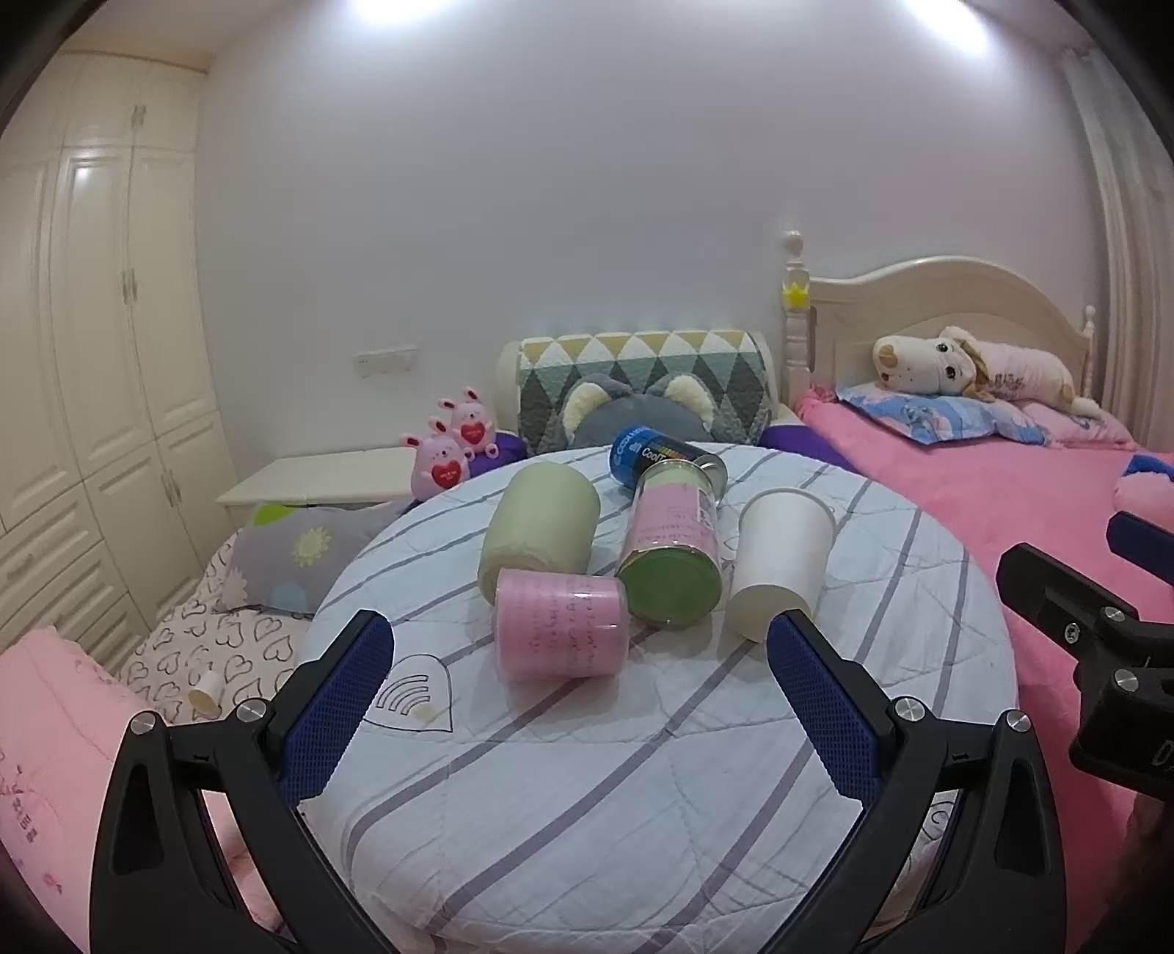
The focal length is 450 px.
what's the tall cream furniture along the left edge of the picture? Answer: wardrobe
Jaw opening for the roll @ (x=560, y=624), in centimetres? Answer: 6.7 centimeters
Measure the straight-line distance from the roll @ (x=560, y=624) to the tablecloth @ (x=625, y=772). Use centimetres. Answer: 8.1 centimeters
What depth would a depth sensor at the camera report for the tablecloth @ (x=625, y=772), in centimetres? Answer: 17.7 centimeters
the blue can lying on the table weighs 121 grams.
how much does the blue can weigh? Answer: 121 grams
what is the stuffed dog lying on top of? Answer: a blue patterned pillow
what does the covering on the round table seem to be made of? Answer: quilted fabric
